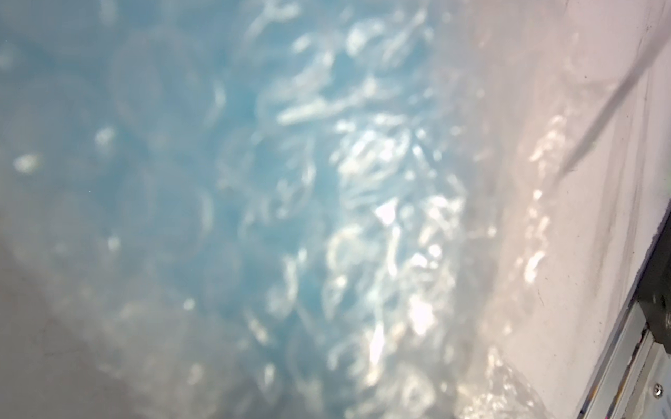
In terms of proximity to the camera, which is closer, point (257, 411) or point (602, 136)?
point (257, 411)

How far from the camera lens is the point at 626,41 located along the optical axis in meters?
0.230

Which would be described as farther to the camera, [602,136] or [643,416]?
[643,416]

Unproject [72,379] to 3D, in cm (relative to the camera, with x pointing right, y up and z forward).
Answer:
(-6.9, -4.2, 9.6)

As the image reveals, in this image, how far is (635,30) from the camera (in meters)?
0.236

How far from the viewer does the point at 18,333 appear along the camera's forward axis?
9.0 centimetres

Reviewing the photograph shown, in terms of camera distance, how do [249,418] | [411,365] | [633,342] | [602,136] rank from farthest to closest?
[633,342] > [602,136] > [411,365] > [249,418]

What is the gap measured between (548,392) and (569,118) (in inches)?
5.76

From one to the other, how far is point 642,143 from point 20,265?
33.9 centimetres

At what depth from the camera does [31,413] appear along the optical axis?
0.092 m

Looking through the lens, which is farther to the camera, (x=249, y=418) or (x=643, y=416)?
(x=643, y=416)

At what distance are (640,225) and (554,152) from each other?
0.376 feet

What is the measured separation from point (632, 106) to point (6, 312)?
0.332m

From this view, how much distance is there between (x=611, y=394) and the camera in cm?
24.0

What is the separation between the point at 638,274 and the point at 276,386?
285 mm

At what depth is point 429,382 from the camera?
0.380 feet

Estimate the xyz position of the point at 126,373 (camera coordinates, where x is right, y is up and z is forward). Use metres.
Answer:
(-0.057, -0.042, 0.100)

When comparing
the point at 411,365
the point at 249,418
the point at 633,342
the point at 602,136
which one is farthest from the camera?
the point at 633,342

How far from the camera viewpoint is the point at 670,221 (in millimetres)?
271

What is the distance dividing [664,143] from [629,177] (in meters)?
0.063

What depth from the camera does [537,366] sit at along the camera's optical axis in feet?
0.637

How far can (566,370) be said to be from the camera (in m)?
0.208

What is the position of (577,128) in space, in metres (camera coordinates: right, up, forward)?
(0.143, 0.045, 0.205)
